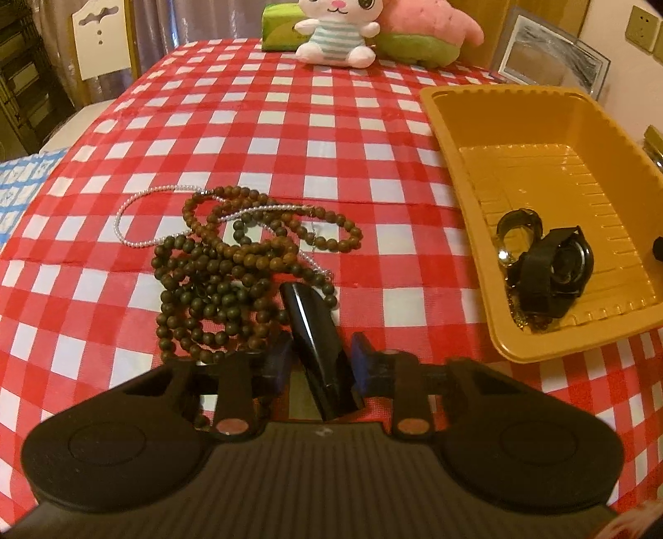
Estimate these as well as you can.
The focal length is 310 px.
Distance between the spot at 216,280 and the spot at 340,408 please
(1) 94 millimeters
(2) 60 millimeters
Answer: 1
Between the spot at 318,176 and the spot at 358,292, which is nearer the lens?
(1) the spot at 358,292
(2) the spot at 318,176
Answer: 1
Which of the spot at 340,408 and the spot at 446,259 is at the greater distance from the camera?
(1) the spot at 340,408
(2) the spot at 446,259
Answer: 2
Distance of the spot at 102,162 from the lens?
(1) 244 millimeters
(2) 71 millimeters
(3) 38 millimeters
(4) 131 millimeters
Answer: 1
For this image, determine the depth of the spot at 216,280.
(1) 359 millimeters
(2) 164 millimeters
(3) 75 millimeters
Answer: 2
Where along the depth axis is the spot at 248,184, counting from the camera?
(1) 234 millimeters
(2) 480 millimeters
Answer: 1
